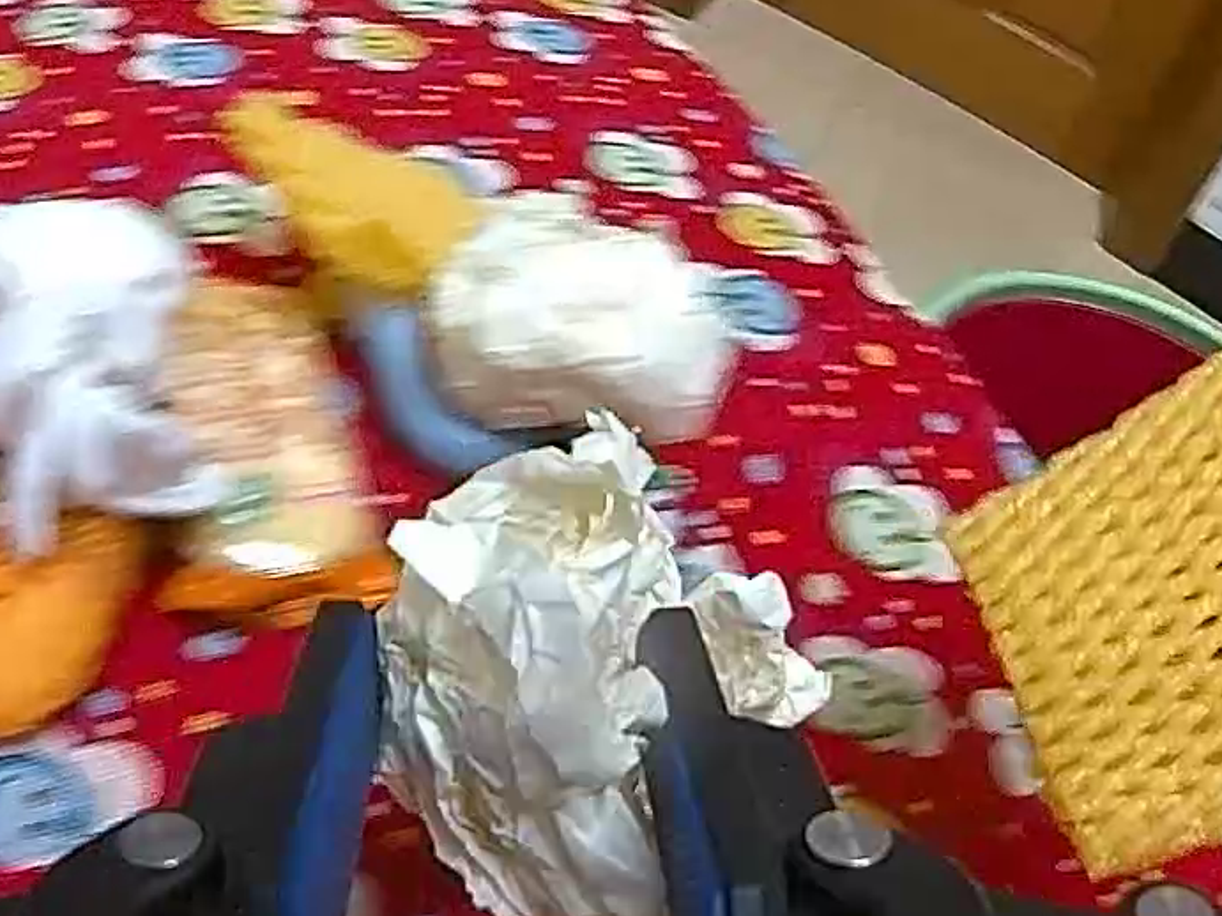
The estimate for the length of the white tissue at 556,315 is 6.5 cm.
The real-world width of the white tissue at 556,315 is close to 4.5 cm.
